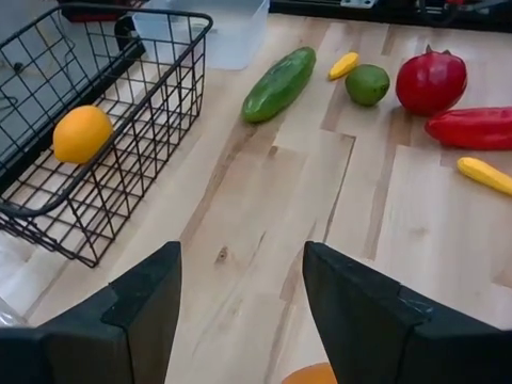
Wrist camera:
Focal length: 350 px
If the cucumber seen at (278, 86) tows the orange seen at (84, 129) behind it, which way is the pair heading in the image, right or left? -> right
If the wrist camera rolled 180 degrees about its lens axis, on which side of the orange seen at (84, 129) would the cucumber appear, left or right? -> left
